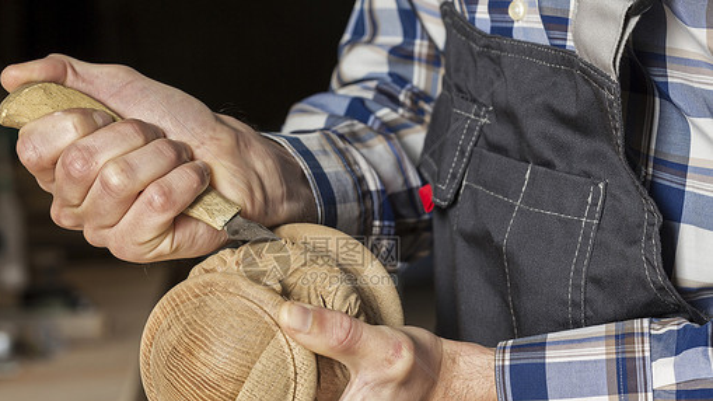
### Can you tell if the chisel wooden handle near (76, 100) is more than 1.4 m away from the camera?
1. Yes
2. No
2

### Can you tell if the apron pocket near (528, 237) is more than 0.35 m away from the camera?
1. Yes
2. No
1

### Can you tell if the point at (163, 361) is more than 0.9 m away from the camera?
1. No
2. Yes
1

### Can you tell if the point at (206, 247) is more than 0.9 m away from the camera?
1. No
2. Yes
1

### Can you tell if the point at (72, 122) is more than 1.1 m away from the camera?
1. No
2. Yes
1

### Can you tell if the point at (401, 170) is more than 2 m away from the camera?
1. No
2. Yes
1

